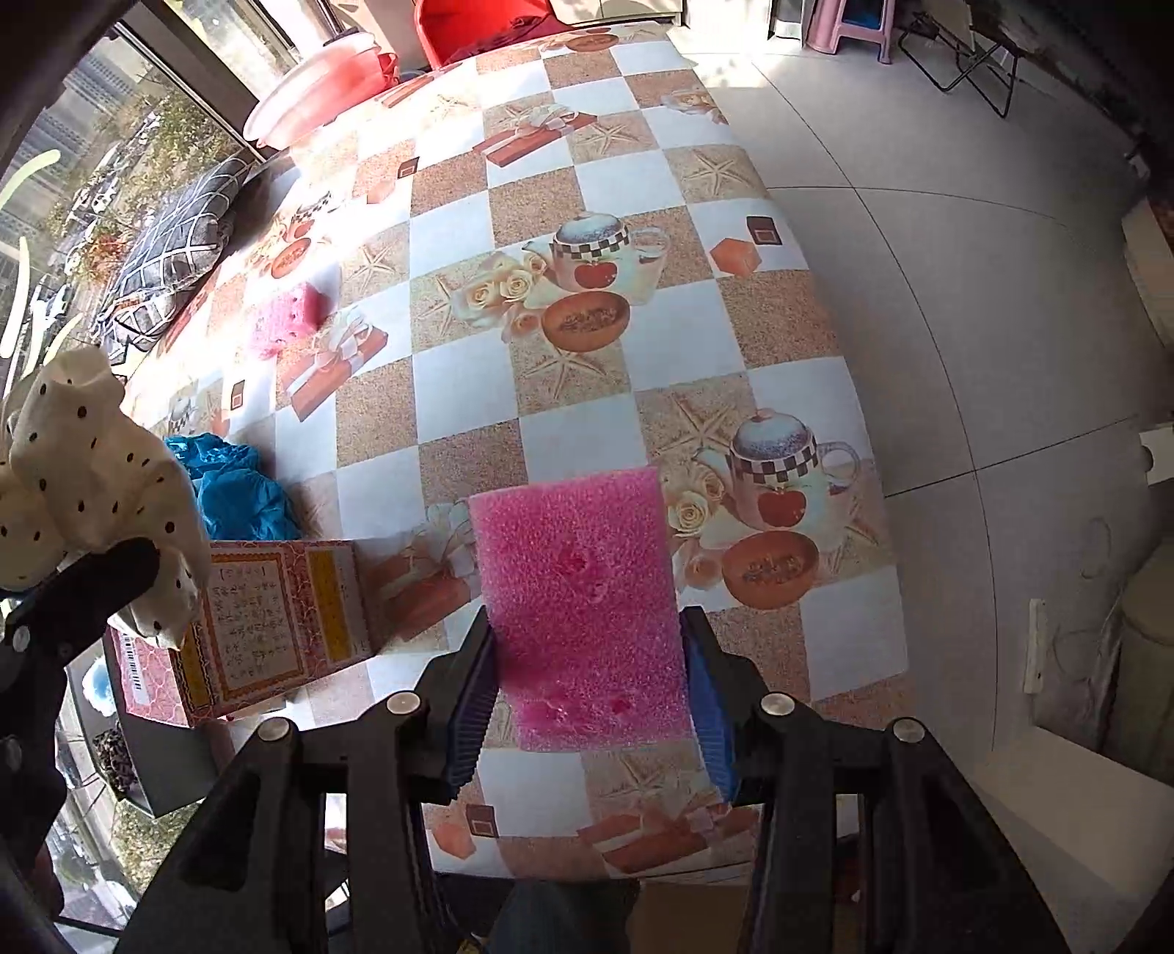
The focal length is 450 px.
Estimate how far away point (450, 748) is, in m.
0.072
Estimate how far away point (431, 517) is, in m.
0.257
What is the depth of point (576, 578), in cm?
10.6
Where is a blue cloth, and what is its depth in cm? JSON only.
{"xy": [242, 505], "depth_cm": 24.2}
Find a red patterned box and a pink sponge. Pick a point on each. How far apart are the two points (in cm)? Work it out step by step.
Red patterned box: at (279, 621), depth ≈ 18.2 cm
Pink sponge: at (577, 571), depth ≈ 10.6 cm
Difference in the image plane ≈ 15.9 cm
Depth difference = 18.2 - 10.6 = 7.6 cm
Total distance = √(difference in the image plane² + depth difference²) = √(15.9² + 7.6²) = 17.6 cm
